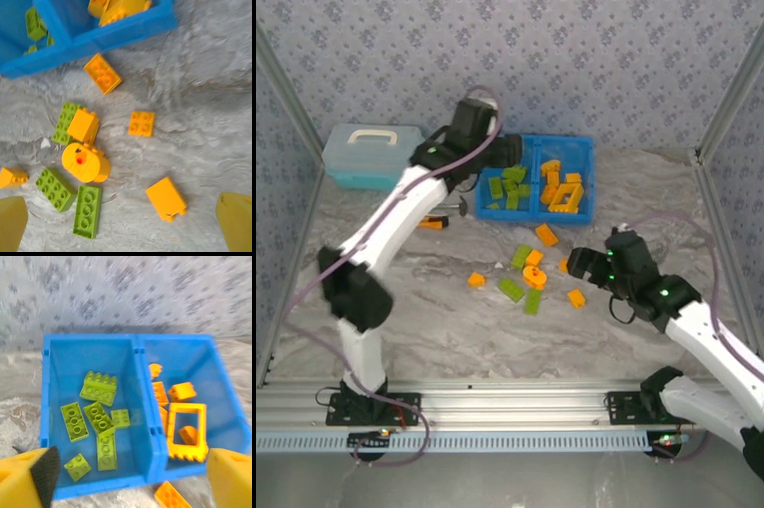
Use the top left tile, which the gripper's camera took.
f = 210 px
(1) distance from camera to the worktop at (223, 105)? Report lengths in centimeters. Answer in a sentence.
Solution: The estimated depth of the worktop at (223, 105) from the camera is 24.3 centimetres.
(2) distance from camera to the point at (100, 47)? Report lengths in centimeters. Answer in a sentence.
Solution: The estimated depth of the point at (100, 47) from the camera is 29.9 centimetres.
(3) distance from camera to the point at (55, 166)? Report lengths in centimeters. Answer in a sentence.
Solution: The estimated depth of the point at (55, 166) from the camera is 32.2 centimetres.
